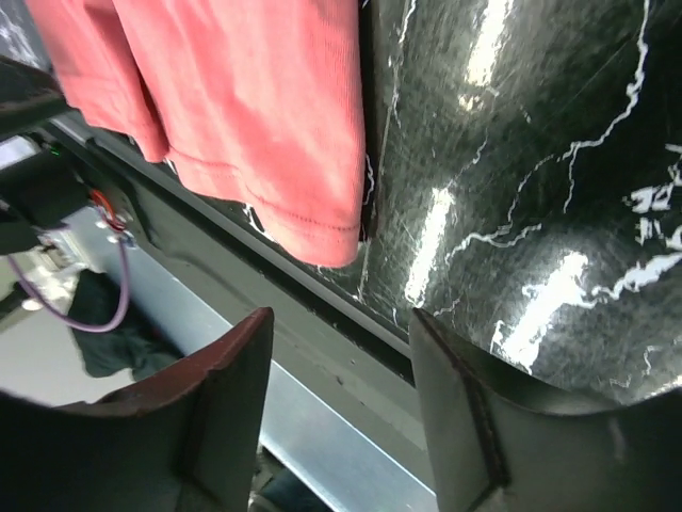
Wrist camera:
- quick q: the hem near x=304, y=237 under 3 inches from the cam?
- No.
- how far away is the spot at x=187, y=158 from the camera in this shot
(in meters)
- Approximately 0.213 meters.
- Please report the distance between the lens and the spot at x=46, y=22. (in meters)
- Approximately 0.231 meters.
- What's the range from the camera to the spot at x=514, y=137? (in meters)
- Approximately 0.114 meters.
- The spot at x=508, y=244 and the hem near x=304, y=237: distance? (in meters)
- Approximately 0.081 meters.
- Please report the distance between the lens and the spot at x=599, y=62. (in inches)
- Approximately 3.6 inches.
